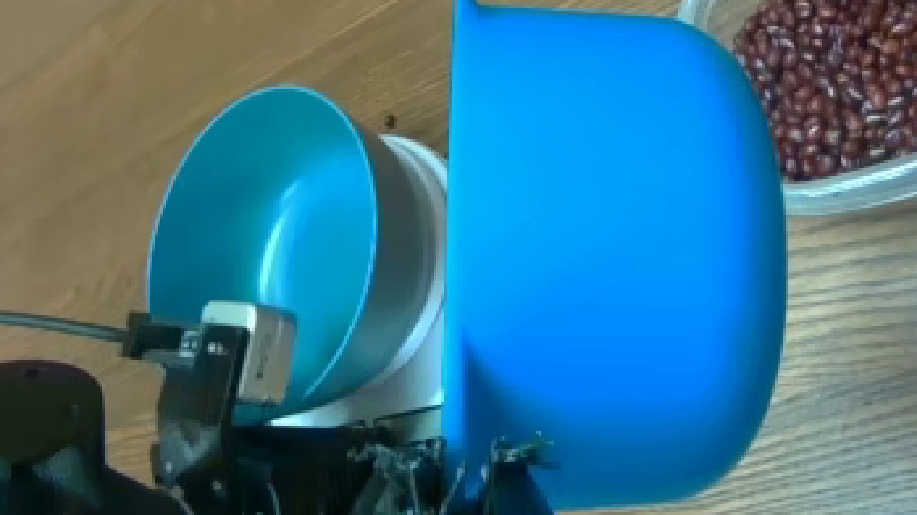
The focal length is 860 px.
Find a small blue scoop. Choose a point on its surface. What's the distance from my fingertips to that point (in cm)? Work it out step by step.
Where the fingertips would meet: at (474, 495), depth ≈ 9.5 cm
Small blue scoop: at (616, 185), depth ≈ 9.2 cm
Ahead = object depth − fingertip depth = 9.2 − 9.5 = -0.3 cm
Right of the fingertips ≈ 1.5 cm
Down from the fingertips ≈ -3.5 cm
Total distance = √(ahead² + right² + down²) = √((-0.3)² + 1.5² + (-3.5)²) = 3.8 cm
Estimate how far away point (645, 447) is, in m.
0.094
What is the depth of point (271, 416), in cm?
39.7
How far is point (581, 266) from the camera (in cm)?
9.0
